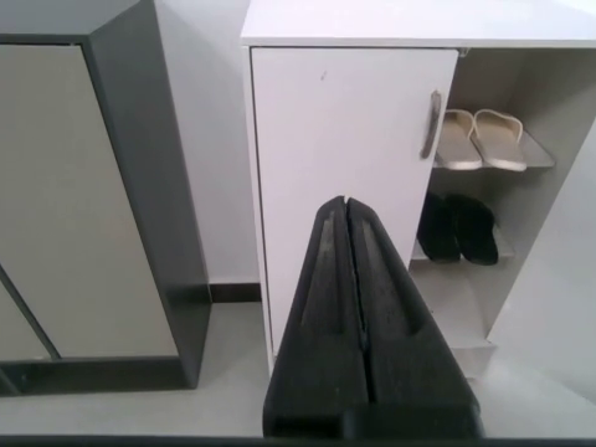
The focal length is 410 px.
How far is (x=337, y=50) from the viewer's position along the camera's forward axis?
1.571ft

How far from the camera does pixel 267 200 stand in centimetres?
60.7

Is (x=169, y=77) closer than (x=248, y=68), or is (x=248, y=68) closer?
(x=248, y=68)

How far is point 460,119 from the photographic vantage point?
0.700 metres

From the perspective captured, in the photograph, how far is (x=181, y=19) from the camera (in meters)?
0.708

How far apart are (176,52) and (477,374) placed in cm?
92.2

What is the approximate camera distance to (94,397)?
2.984ft

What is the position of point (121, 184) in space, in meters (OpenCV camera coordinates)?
(-0.250, -0.055, 0.587)

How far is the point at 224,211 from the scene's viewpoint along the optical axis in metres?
0.947

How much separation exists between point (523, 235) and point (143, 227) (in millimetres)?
659

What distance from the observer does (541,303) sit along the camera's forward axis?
71.3cm

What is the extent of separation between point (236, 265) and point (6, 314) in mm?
480

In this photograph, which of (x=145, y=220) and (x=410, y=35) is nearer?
(x=410, y=35)

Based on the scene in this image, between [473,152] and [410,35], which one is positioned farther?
[473,152]

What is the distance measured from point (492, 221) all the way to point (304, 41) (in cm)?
54.6

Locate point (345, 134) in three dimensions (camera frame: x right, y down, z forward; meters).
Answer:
(0.065, -0.118, 0.542)

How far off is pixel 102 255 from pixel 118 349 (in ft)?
0.820

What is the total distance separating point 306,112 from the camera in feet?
1.715

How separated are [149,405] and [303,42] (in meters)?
0.815

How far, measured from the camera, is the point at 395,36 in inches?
18.67

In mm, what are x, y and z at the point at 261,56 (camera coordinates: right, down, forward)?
(-42, -196, 481)

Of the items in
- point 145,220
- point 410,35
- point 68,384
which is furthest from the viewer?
point 68,384

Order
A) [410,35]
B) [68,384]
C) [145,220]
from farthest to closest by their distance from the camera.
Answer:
[68,384] → [145,220] → [410,35]
